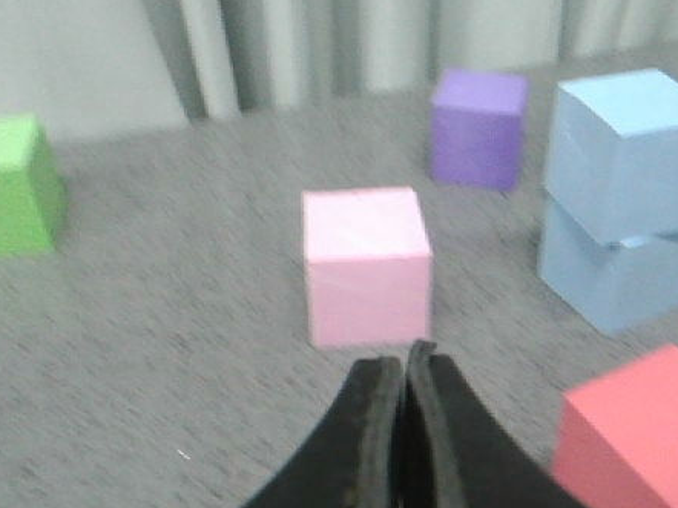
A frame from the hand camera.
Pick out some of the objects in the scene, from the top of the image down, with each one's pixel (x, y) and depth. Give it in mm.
1. purple cube: [477, 131]; 510 mm
2. pink cube: [368, 254]; 372 mm

